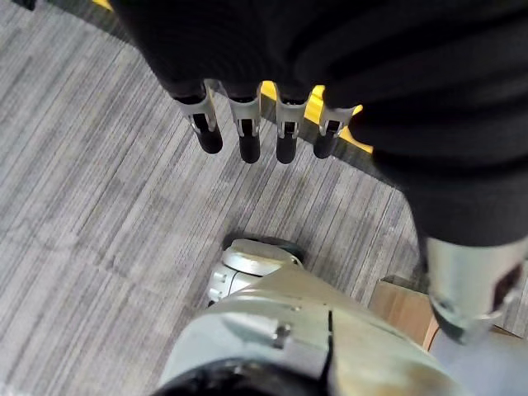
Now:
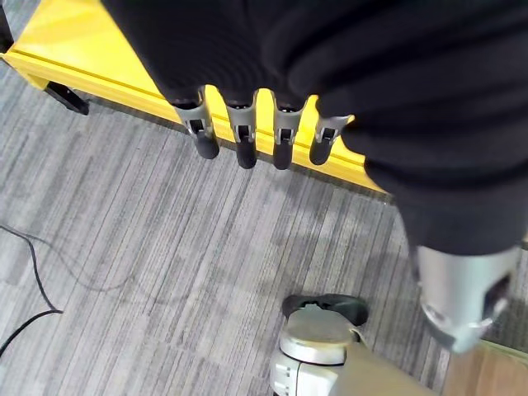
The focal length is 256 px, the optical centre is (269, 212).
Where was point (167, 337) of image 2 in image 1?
[96, 260]
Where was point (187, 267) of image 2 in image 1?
[126, 192]
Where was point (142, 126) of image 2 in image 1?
[93, 34]
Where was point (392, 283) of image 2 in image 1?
[328, 231]
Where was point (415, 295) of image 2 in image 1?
[348, 243]
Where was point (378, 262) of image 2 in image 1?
[319, 211]
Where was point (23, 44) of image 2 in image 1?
out of view
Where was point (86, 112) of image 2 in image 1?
[31, 7]
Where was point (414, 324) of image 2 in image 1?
[342, 269]
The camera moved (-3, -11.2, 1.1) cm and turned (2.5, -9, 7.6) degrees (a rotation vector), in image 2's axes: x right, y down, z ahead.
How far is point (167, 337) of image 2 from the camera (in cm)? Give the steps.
Match in image 1: (96, 260)
Lens distortion: small
Corrected for the turn = (96, 260) rotated by (-2.5, 9, -7.6) degrees = (156, 285)
Parallax in y = 285 - 337 = -52 px
Pixels from centre = 285 - 212 = 73 px
Depth = (focal length · move down - pixels from centre · move ahead) / parallax = (256 · (-11.2) - 73 · 1.1) / (-52) = (-2867.2 - 80.3) / (-52) = -2947.5 / (-52) = 56.7 cm
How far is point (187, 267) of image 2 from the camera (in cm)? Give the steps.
Match in image 1: (126, 192)
Lens distortion: small
Corrected for the turn = (126, 192) rotated by (-2.5, 9, -7.6) degrees = (174, 219)
Parallax in y = 219 - 267 = -48 px
Pixels from centre = 219 - 212 = 7 px
Depth = (focal length · move down - pixels from centre · move ahead) / parallax = (256 · (-11.2) - 7 · 1.1) / (-48) = (-2867.2 - 7.7) / (-48) = -2874.9 / (-48) = 59.9 cm
